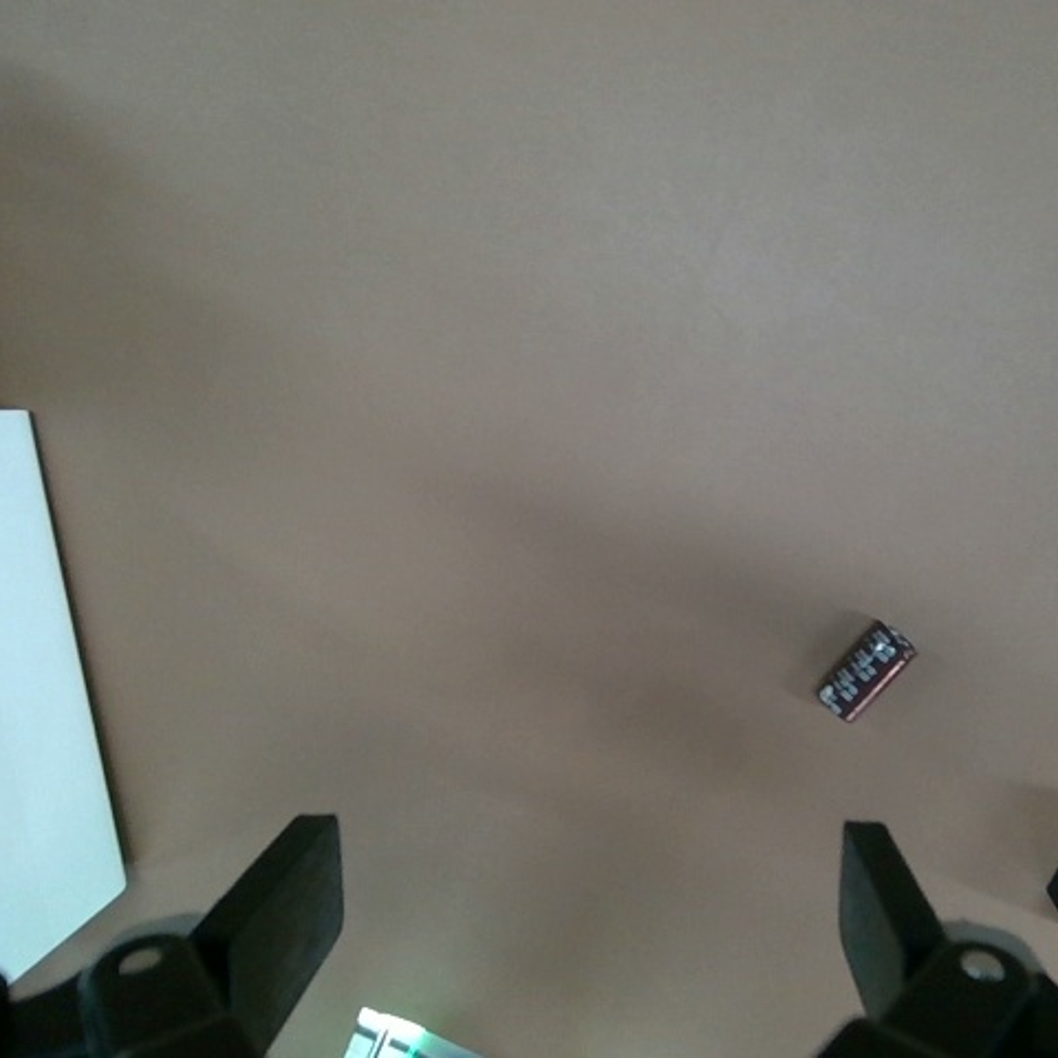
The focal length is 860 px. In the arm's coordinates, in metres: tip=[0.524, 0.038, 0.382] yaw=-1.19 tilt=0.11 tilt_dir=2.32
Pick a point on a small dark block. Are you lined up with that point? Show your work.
Small dark block: at (882, 651)
Where the gripper would land: (695, 531)
Gap right in the image: about 0.117 m
Gap up in the image: about -0.072 m
Image right, in the arm's axes = (cos(yaw), sin(yaw)) = (cos(-1.19), sin(-1.19)) = (0.372, -0.928)
Image up, in the arm's axes = (-sin(yaw), cos(yaw)) = (0.928, 0.372)
Move = gap right * image right + gap up * image up = 0.117 * (0.372, -0.928) + (-0.072) * (0.928, 0.372) = (-0.023, -0.135) m
Target = tip + move = (0.524, 0.038) + (-0.023, -0.135) = (0.501, -0.097) m
Distance to move = sqrt((-0.023)^2 + (-0.135)^2) = 0.137 m
Lined up (within 0.02 m)? 0.137 >= 0.02, so no
